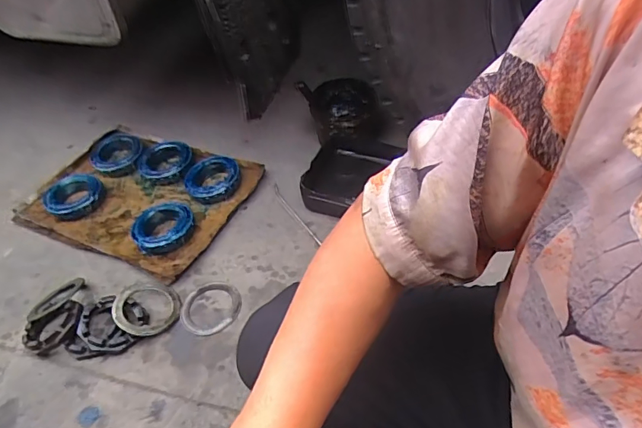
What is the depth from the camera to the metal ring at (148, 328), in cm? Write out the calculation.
Edge pixels: (111, 310), (180, 310)
Real size across the line of sight ~ 14.1 cm
Size in pixels = 180 - 111 = 69 px
Focal length ~ 460 px
Depth = focal length * real size / size in pixels = 460 * 14.1 / 69 = 94.0 cm
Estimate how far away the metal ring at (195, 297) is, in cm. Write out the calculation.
Edge pixels: (181, 308), (241, 308)
Real size across the line of sight ~ 12.4 cm
Size in pixels = 241 - 181 = 60 px
Depth = focal length * real size / size in pixels = 460 * 12.4 / 60 = 95.1 cm
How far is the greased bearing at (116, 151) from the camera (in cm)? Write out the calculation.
Edge pixels: (90, 153), (141, 153)
Real size across the line of sight ~ 14.5 cm
Size in pixels = 141 - 90 = 51 px
Depth = focal length * real size / size in pixels = 460 * 14.5 / 51 = 130.8 cm
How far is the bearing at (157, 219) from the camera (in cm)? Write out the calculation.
Edge pixels: (130, 228), (194, 228)
Real size across the line of sight ~ 15.0 cm
Size in pixels = 194 - 130 = 64 px
Depth = focal length * real size / size in pixels = 460 * 15.0 / 64 = 107.8 cm
